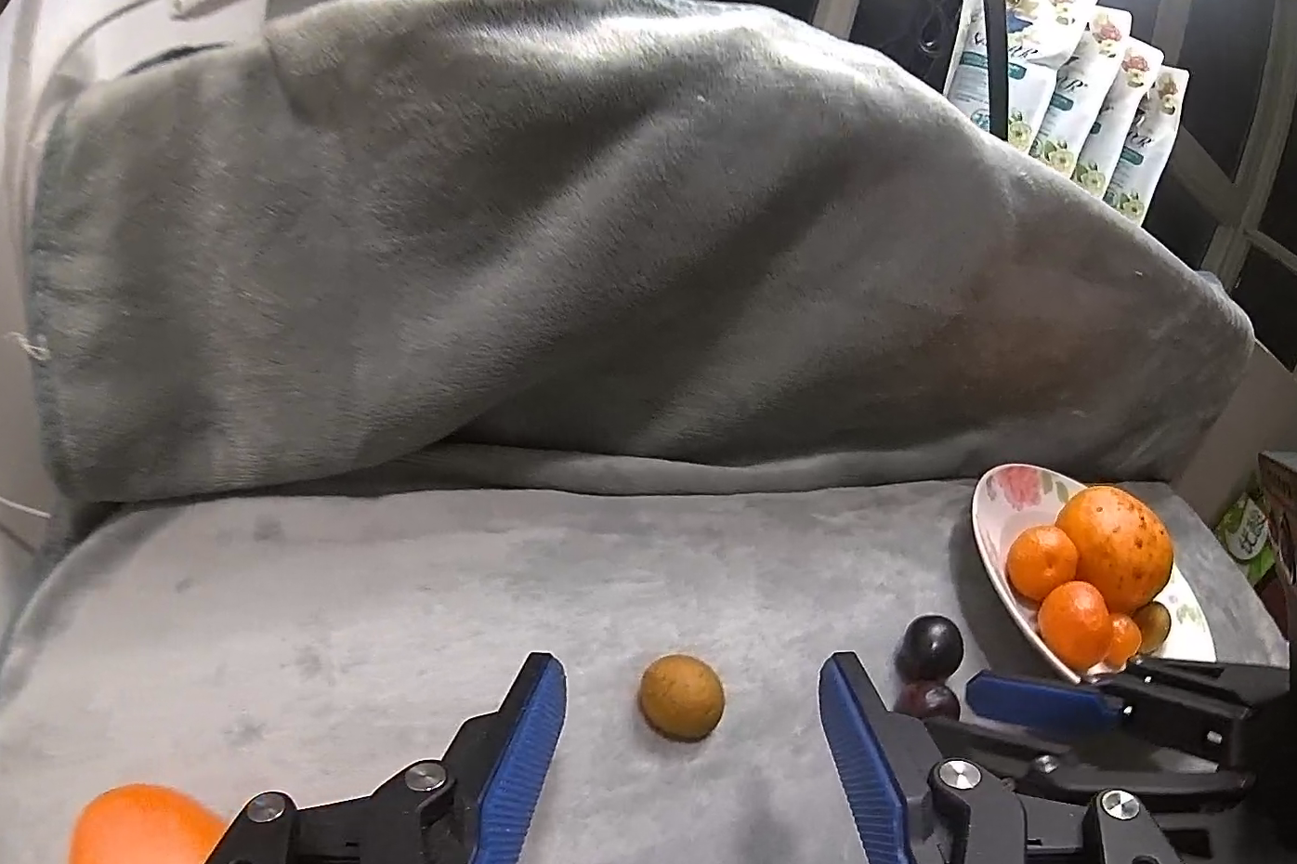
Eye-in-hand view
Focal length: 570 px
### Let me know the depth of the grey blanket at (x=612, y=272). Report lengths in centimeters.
Approximately 18.2 centimeters.

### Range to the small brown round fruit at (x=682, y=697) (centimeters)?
The small brown round fruit at (x=682, y=697) sits about 16.7 centimeters away.

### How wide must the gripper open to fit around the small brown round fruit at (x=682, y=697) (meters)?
Roughly 0.028 meters.

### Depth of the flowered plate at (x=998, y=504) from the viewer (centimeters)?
Looks like 27.1 centimeters.

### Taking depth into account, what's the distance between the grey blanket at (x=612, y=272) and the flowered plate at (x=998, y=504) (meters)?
About 0.222 meters, straight-line.

